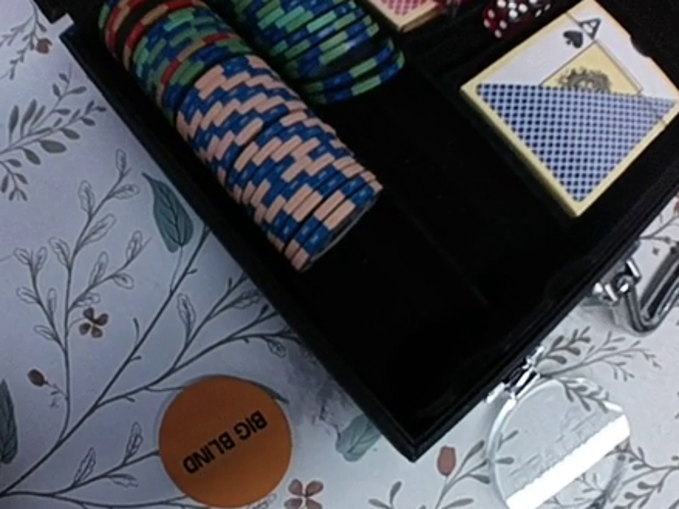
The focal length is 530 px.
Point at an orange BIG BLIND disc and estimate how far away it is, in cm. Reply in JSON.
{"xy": [226, 438], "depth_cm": 18.3}
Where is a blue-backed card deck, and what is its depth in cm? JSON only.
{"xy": [573, 98], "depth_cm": 18.2}
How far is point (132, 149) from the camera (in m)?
0.194
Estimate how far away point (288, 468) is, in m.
0.185
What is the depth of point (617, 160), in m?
0.181
